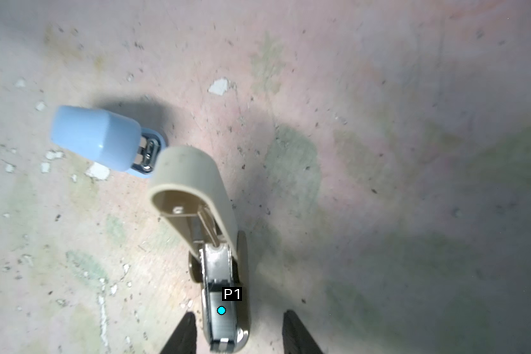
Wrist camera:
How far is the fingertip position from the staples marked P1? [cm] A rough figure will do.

That's about 2 cm.

